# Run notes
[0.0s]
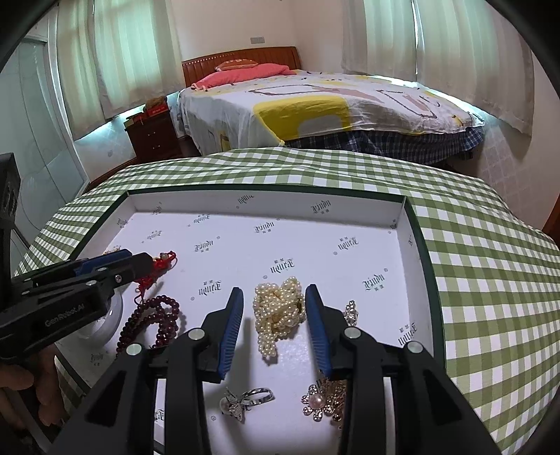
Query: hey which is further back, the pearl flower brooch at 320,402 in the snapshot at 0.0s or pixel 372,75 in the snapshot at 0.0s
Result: pixel 372,75 in the snapshot at 0.0s
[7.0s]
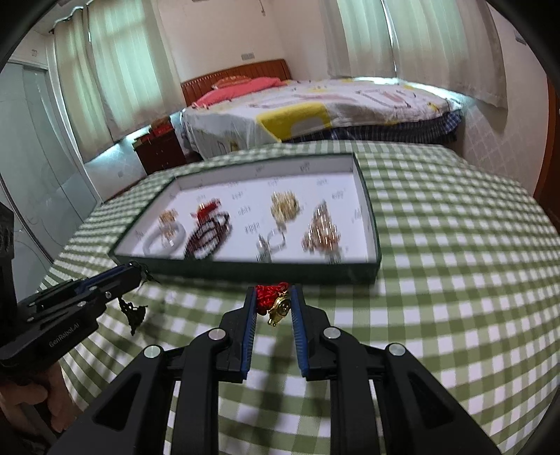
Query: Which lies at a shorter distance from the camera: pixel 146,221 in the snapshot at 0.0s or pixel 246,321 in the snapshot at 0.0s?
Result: pixel 246,321 in the snapshot at 0.0s
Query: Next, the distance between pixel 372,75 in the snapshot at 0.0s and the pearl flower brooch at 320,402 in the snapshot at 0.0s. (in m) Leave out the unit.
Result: 1.97
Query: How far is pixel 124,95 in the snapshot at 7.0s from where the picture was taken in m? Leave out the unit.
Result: 1.46
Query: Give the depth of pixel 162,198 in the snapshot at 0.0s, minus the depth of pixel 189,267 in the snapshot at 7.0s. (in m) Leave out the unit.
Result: 0.03
